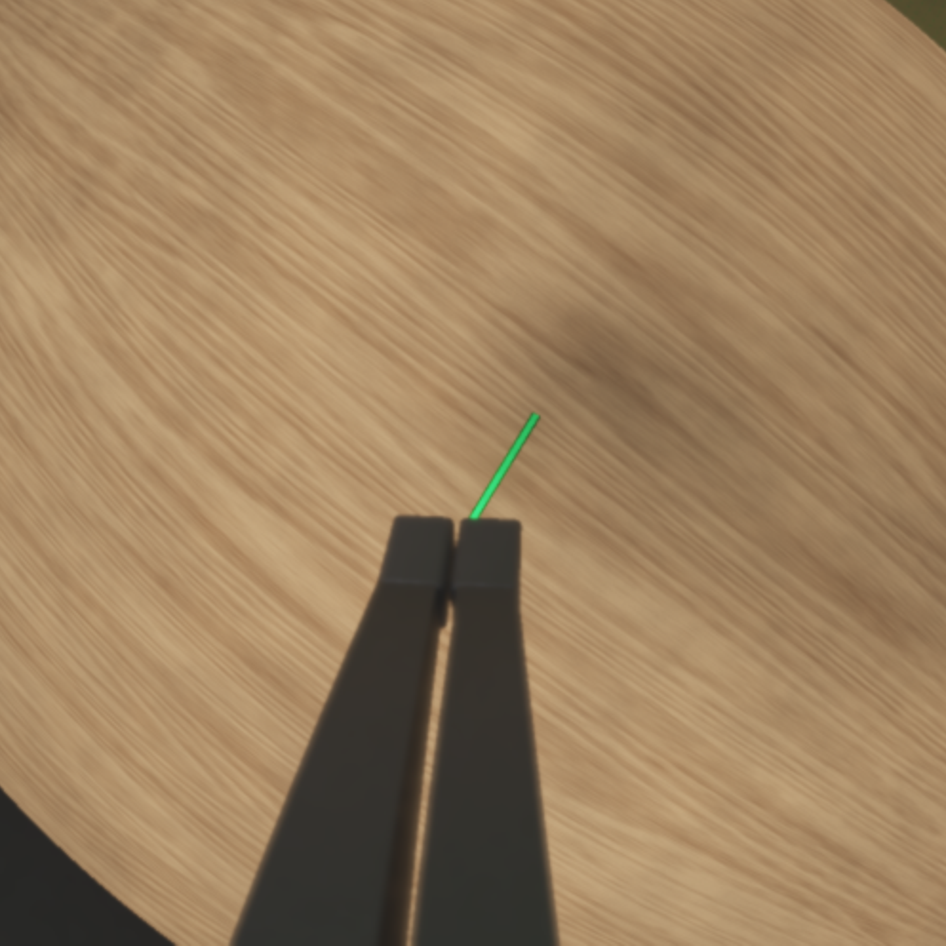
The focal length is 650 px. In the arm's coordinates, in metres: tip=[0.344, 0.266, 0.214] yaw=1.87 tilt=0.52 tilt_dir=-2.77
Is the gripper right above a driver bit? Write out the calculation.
Driver bit: pixel (505, 465)
Where the gripper would land: (511, 462)
Offset right in the picture ≈ -0.003 m
Offset up in the picture ≈ -0.001 m
Picture right, in the arm's axes = (cos(yaw), sin(yaw)) = (cos(1.87), sin(1.87)) = (-0.295, 0.956)
Picture up, in the arm's axes = (-sin(yaw), cos(yaw)) = (-0.956, -0.295)
Move = offset right × picture right + offset up × picture up = -0.003 × (-0.295, 0.956) + (-0.001) × (-0.956, -0.295) = (0.002, -0.003) m
Target = tip + move = (0.344, 0.266) + (0.002, -0.003) = (0.346, 0.263) m
Distance to move = √(0.002² + (-0.003)²) = 0.004 m
Lined up (within 0.02 m)? 0.004 < 0.02, so yes
